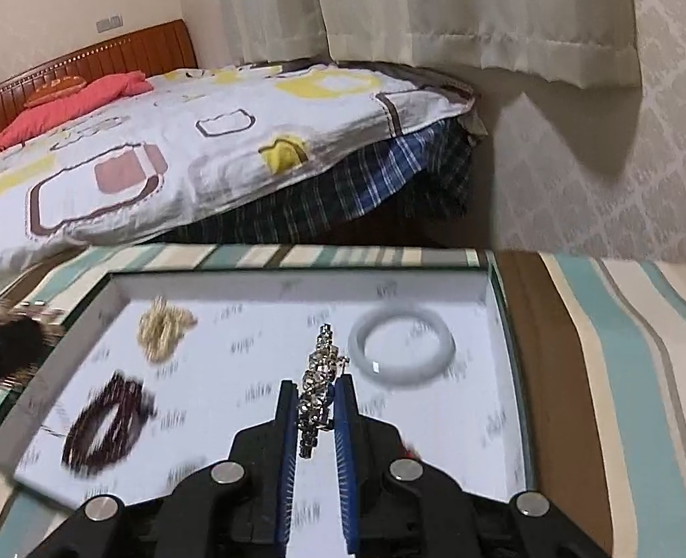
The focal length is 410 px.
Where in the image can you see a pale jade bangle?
(404, 348)

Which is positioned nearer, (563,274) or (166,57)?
(563,274)

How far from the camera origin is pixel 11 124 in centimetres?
156.9

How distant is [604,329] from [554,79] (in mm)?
514

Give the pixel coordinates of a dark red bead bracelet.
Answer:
[105,425]

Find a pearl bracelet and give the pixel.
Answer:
(163, 332)

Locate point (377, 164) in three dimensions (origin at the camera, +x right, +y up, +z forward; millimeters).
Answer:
(70, 225, 786)

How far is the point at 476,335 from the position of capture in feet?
0.89

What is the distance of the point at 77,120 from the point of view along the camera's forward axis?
56.66 inches

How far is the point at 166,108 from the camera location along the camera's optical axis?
3.223ft

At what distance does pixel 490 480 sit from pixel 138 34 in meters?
2.76

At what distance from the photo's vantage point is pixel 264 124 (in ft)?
2.39

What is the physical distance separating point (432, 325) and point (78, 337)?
285 millimetres

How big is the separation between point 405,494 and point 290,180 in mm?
654

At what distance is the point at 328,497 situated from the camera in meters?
0.19

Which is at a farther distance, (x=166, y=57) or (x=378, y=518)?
(x=166, y=57)

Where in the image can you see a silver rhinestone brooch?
(319, 377)

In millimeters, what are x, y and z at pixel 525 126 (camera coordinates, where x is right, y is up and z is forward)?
(384, 319, 757)

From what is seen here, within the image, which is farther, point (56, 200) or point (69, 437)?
point (56, 200)

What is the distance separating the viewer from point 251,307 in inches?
12.70

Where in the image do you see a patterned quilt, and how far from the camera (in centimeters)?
[125, 181], 60.9 centimeters

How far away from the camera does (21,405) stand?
221 millimetres
